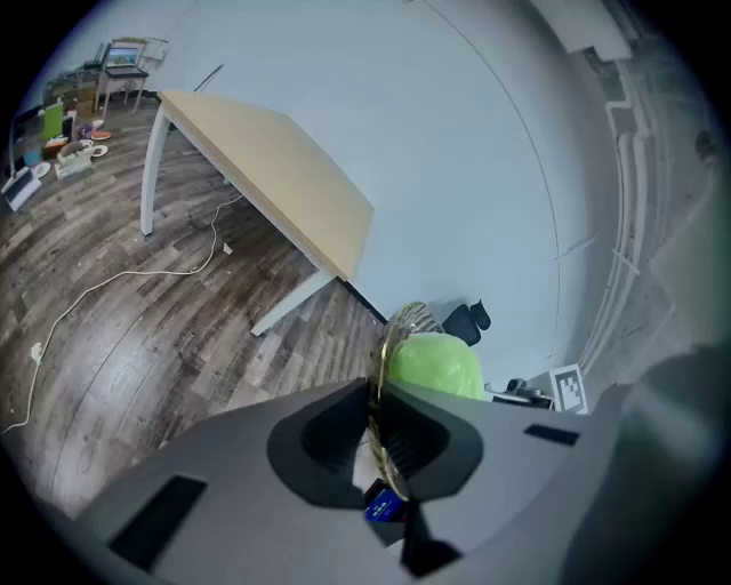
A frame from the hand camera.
How far off is the surface at (x=289, y=206) from whoever took this picture? 0.44m
Which is the closer of the two, the surface at (x=514, y=354) or the surface at (x=366, y=159)? the surface at (x=366, y=159)
How far is the surface at (x=493, y=322) from me, looking through this camera? 1.81m
Ranking the surface at (x=424, y=237) and the surface at (x=514, y=373) by distance from the camera, which comes out farther? the surface at (x=514, y=373)
Give the depth of the surface at (x=424, y=222) relative to the camera. 1.28m
